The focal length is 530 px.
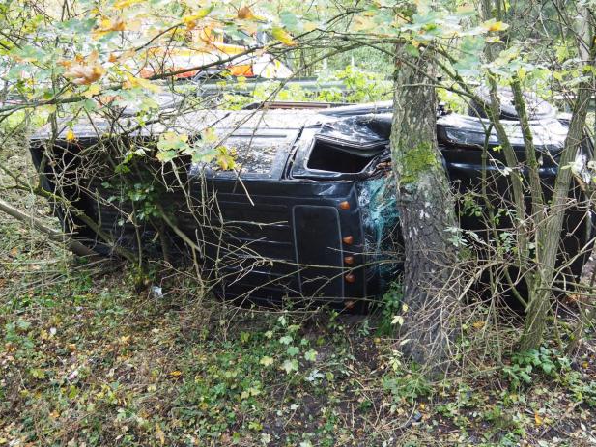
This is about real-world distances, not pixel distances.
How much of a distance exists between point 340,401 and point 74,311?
11.7ft

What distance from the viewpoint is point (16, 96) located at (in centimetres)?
496

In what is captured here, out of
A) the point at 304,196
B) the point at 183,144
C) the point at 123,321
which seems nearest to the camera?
the point at 183,144

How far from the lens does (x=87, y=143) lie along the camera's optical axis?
5896 mm

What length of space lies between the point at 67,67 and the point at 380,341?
333 centimetres

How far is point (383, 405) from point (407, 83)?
2505 mm

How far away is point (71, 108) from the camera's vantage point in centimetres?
403

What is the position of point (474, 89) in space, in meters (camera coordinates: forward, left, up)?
(4.33, -1.45, 1.10)

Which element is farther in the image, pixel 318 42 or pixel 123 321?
pixel 123 321

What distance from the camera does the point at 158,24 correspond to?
2841mm

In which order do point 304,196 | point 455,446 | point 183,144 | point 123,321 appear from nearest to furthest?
1. point 183,144
2. point 455,446
3. point 304,196
4. point 123,321

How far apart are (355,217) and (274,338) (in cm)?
150

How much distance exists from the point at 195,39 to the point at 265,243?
1910mm

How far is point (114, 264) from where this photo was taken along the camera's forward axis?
23.1ft

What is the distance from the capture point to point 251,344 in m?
5.16

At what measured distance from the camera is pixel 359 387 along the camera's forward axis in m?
4.36

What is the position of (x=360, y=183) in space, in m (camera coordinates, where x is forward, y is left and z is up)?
(4.45, -0.53, 0.33)

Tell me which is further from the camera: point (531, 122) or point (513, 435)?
point (531, 122)

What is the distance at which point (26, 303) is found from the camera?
6428 millimetres

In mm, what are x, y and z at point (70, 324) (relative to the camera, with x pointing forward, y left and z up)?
(6005, 2565, -1142)

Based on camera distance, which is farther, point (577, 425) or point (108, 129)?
point (108, 129)

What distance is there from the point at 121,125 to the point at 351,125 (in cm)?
223

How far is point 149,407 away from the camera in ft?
15.2
